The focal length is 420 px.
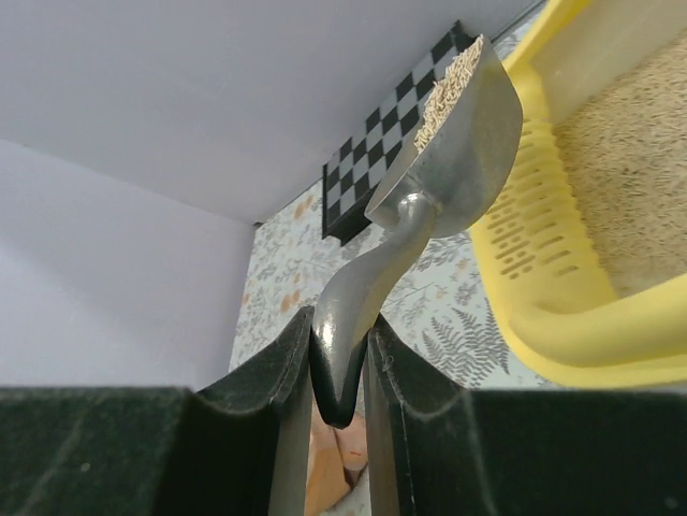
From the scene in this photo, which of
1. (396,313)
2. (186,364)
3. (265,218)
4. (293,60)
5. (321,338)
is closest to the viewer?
(321,338)

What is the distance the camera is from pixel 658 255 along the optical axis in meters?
0.291

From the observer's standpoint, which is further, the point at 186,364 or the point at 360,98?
the point at 186,364

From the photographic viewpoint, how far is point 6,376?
2.506 ft

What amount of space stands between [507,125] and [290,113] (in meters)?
0.586

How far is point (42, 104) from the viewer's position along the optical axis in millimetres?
750

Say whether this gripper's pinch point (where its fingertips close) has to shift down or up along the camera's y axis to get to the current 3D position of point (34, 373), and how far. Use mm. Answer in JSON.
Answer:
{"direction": "down", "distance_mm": 190}

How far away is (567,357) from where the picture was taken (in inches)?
9.40

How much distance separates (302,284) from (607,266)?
0.522 m

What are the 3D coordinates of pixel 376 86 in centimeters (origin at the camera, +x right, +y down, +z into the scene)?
(4.9, -26.7, 63.8)

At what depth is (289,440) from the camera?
0.204ft

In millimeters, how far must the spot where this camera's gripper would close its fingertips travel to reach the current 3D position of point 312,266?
600

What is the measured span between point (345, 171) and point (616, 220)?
0.422 meters

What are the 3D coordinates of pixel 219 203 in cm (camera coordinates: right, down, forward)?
(-30.1, -14.3, 102.1)

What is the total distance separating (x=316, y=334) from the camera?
4.62 inches

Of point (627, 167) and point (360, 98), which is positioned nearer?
point (627, 167)

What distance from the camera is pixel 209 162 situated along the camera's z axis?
86.5 centimetres

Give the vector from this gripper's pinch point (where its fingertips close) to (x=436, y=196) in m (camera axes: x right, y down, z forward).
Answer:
(0.039, -0.046, 0.022)

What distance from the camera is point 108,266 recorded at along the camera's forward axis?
2.979ft

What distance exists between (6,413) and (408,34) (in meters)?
0.619

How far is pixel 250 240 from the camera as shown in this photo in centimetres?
111.4

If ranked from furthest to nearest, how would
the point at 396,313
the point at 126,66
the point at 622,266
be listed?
the point at 126,66, the point at 396,313, the point at 622,266

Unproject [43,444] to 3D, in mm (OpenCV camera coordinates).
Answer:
(-23, 14, 32)

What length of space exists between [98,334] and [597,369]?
0.910m

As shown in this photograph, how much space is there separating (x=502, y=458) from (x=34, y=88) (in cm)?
92.6

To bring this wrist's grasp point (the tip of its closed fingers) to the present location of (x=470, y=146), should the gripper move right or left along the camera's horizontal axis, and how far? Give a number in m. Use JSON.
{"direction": "right", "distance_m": 0.052}

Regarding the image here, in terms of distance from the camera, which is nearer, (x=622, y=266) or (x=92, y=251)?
(x=622, y=266)
